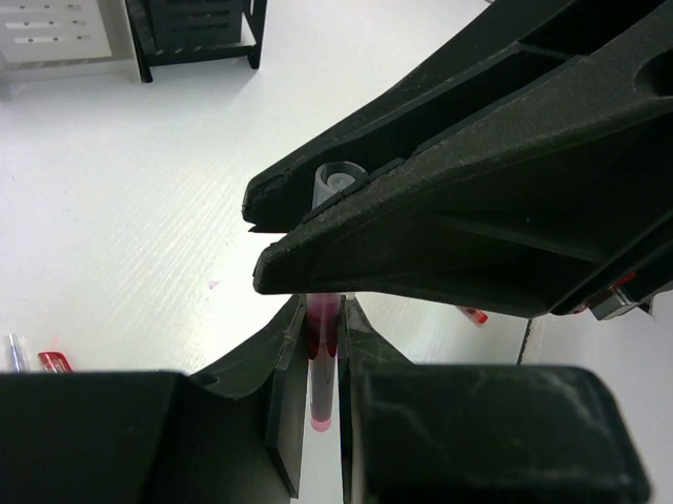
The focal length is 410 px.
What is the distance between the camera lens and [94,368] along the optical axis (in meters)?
0.278

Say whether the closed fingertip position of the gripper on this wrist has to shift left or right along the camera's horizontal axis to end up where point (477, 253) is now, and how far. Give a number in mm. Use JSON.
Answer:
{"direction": "right", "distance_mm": 39}

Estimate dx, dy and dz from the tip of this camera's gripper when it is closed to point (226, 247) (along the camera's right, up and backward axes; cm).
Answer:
(-8.6, 2.4, -18.3)

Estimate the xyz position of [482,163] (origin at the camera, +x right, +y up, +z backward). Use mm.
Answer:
(24, 16, -70)

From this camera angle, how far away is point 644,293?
0.102 meters

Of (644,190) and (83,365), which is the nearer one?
(644,190)

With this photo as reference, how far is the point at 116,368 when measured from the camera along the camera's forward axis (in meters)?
0.282

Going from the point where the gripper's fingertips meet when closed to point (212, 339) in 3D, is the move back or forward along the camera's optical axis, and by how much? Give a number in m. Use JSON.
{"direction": "forward", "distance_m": 0.156}

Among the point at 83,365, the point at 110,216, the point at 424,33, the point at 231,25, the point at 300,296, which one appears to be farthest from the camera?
the point at 424,33

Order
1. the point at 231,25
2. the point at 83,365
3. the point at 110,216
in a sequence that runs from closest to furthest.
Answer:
the point at 83,365, the point at 110,216, the point at 231,25

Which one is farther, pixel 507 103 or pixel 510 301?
pixel 510 301

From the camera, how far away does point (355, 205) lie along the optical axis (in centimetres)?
7.5

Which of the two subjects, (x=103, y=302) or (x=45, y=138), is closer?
(x=103, y=302)

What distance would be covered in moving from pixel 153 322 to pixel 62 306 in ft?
0.203

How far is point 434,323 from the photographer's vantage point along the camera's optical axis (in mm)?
357

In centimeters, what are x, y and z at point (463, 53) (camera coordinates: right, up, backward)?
(2.5, 4.2, -8.3)

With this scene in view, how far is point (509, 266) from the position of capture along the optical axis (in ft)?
0.346

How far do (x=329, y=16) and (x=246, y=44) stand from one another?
0.127m

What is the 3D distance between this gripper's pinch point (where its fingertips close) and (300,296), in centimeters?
1.3

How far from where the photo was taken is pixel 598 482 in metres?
0.029

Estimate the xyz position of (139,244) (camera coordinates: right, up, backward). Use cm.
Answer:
(-15.4, 1.0, -31.5)

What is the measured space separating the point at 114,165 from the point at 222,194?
0.291 feet

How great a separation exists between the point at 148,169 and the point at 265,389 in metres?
0.322

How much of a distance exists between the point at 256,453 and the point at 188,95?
38.2cm

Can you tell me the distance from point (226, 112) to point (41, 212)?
17.2 centimetres

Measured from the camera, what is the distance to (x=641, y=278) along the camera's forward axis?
0.102 meters

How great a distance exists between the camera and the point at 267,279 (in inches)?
3.32
